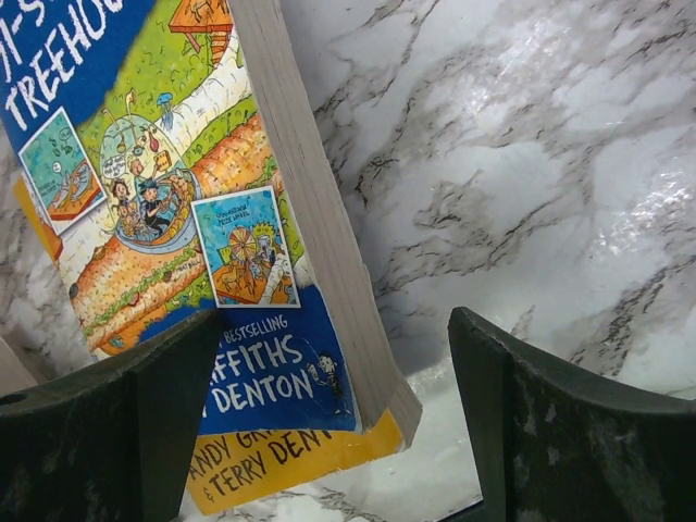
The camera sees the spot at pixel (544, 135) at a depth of 17.1 centimetres.
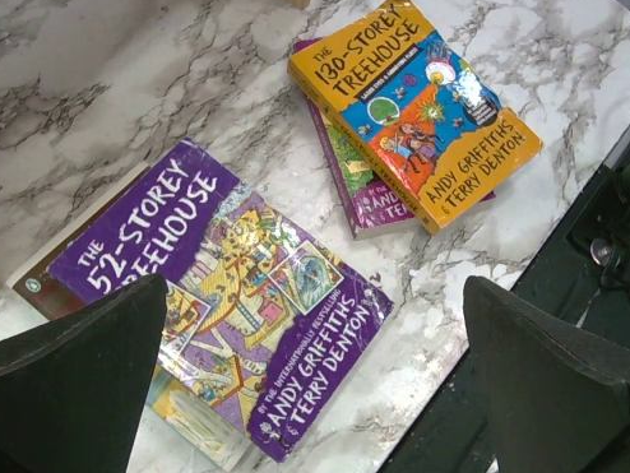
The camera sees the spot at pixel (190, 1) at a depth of 49.3 centimetres.
